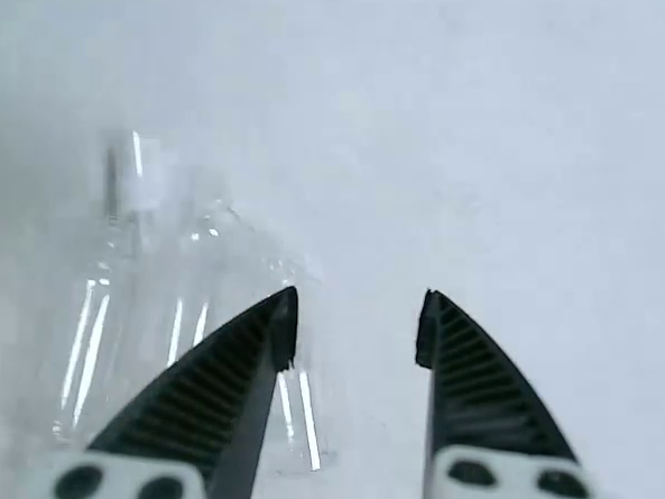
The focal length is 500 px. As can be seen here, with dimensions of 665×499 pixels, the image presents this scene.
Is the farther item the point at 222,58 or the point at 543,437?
the point at 222,58

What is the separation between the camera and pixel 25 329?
26.2 cm

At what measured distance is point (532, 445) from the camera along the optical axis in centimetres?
8.5

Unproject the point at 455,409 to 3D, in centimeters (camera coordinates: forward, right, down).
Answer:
(9.4, 2.3, 3.0)

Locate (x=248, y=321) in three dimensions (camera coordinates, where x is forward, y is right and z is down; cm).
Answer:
(12.3, -2.0, 1.7)

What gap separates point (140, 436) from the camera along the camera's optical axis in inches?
3.39

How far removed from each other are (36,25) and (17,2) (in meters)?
0.017

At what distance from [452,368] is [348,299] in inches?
7.83

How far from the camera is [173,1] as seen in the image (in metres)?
0.301

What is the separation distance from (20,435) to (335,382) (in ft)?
0.542

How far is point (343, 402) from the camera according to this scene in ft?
0.977

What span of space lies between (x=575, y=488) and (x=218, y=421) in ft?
0.197

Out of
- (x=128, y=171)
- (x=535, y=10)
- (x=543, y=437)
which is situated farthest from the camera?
(x=535, y=10)

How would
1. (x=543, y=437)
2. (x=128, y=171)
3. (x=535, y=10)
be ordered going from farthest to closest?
(x=535, y=10), (x=128, y=171), (x=543, y=437)

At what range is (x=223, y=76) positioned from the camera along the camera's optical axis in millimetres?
302

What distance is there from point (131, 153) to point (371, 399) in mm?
199

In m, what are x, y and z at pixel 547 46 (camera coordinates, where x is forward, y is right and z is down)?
(0.348, 0.147, -0.138)

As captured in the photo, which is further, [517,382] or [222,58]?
[222,58]

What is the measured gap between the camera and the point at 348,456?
0.295 metres

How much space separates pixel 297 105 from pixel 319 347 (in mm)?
146

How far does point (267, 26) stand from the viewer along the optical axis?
311mm

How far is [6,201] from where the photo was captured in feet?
0.878

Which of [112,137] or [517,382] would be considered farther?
[112,137]
